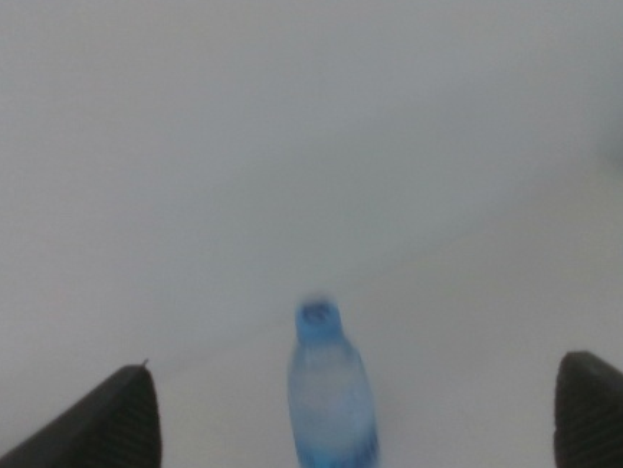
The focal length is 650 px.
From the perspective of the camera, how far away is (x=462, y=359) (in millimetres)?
608

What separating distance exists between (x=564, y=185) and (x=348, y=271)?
0.32 metres

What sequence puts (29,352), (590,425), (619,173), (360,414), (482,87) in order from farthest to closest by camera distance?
(619,173)
(482,87)
(29,352)
(360,414)
(590,425)

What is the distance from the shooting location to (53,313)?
571 mm

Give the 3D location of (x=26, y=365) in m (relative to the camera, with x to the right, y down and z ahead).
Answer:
(-0.247, 0.114, 0.580)

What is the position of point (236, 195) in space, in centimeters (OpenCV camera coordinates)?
(-6.9, -3.6, 60.6)

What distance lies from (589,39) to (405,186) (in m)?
0.29

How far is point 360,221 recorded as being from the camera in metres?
0.70

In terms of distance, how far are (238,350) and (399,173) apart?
25.2 centimetres

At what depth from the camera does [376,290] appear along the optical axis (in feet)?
2.33

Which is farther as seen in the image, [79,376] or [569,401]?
[79,376]

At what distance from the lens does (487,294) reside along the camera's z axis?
2.220 feet

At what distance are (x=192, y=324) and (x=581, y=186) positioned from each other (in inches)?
20.11

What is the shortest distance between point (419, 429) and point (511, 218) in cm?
33.2

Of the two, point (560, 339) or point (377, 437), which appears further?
point (560, 339)

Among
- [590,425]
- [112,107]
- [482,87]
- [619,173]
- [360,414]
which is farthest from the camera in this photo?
[619,173]

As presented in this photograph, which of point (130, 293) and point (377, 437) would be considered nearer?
point (377, 437)

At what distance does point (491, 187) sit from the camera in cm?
78.2

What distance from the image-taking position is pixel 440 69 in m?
0.66

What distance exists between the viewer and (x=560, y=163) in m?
0.83

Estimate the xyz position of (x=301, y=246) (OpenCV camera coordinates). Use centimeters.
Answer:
(-1.0, 1.3, 67.3)

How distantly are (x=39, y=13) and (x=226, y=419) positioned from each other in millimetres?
365

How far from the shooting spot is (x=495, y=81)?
2.320ft
